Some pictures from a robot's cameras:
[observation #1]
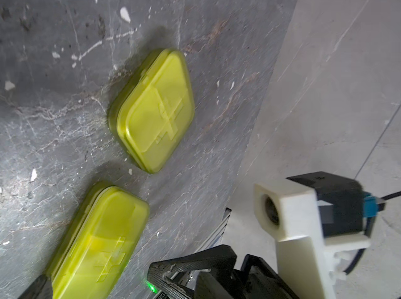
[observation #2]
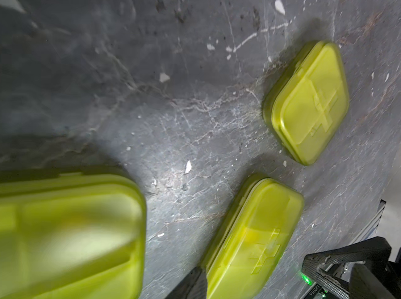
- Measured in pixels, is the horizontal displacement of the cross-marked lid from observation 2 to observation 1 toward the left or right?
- Left
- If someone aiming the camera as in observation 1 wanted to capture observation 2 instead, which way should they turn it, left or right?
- Left
